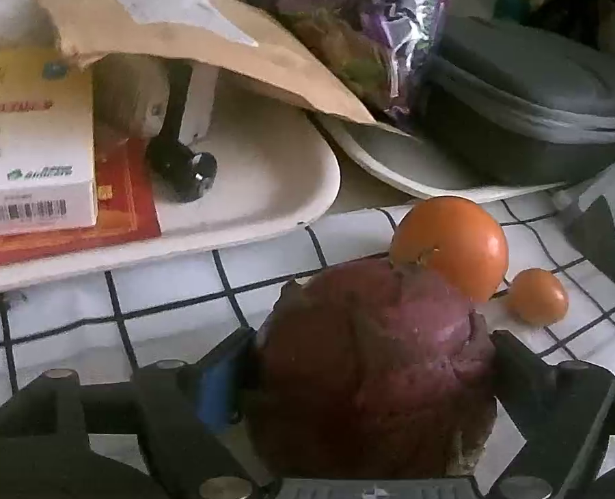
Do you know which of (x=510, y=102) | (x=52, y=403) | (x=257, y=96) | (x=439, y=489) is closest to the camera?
(x=439, y=489)

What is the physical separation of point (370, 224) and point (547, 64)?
6.44 inches

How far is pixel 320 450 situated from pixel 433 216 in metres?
0.119

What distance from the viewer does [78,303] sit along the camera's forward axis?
0.597 ft

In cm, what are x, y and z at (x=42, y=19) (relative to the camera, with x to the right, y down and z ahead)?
(-13.9, -11.3, 21.4)

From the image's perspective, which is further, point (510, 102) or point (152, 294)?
point (510, 102)

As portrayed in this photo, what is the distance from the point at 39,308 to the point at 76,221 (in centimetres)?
3.9

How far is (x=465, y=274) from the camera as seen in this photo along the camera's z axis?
0.641 ft

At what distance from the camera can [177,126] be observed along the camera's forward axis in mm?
244

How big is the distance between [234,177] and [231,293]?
68 mm

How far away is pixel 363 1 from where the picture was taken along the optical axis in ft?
0.840

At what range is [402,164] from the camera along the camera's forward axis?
0.906 ft

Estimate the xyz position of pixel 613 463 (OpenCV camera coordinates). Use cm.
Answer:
(12.7, 9.5, 17.5)

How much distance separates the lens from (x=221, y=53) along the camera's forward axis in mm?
173

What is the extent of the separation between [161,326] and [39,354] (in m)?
0.049

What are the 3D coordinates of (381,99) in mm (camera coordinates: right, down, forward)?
(40, -84, 272)

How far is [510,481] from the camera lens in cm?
6.1

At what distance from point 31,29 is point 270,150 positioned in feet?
0.478

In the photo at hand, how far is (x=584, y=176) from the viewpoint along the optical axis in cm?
29.6

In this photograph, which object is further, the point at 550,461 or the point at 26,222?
the point at 26,222

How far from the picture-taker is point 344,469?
0.363ft

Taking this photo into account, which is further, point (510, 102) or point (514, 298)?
point (510, 102)

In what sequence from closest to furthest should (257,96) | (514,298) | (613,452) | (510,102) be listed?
(613,452)
(514,298)
(510,102)
(257,96)
